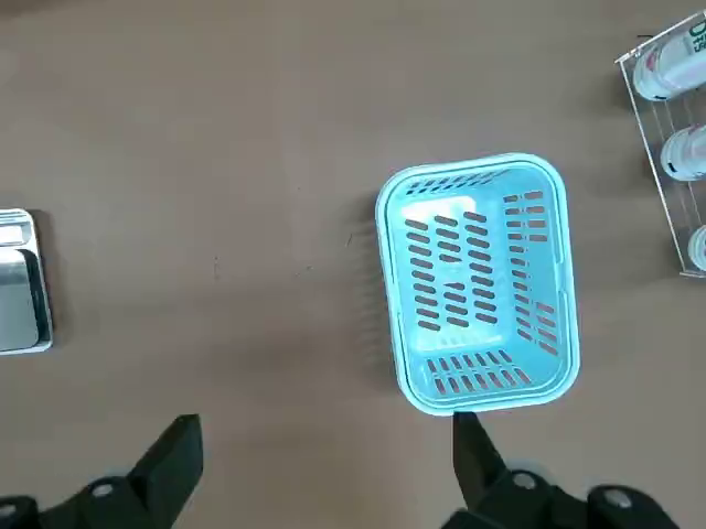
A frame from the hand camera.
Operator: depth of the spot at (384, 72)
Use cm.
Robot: 57.6
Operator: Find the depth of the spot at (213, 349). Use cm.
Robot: 61.4
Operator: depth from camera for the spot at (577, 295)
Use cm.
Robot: 60.1
